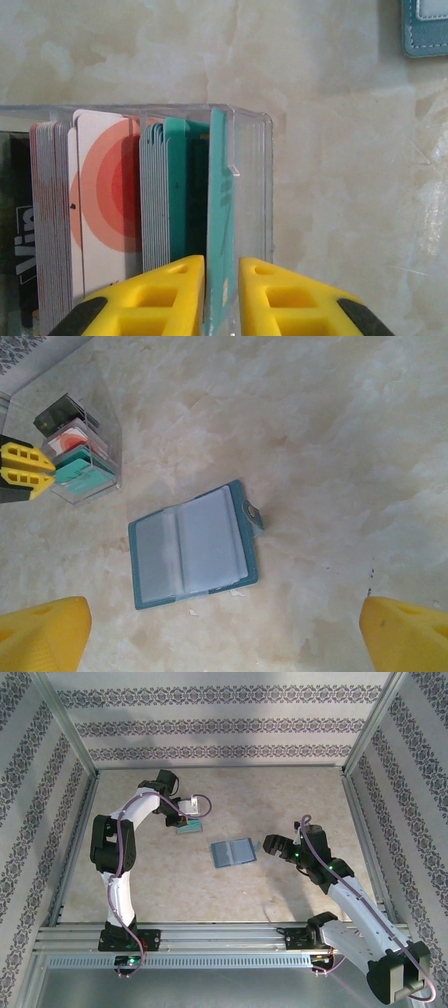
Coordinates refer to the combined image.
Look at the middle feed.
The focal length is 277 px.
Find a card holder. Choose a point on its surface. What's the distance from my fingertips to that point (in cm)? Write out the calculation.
Where the fingertips would meet: at (226, 610), depth ≈ 9.3 cm
Card holder: at (189, 546), depth ≈ 28.7 cm
Ahead = object depth − fingertip depth = 28.7 − 9.3 = 19.4 cm
Right of the fingertips ≈ -3.7 cm
Down from the fingertips ≈ 0.6 cm
Distance = √(ahead² + right² + down²) = √(19.4² + (-3.7)² + 0.6²) = 19.8 cm
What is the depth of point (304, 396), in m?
0.270
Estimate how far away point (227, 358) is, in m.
0.338
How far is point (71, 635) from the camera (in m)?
0.084
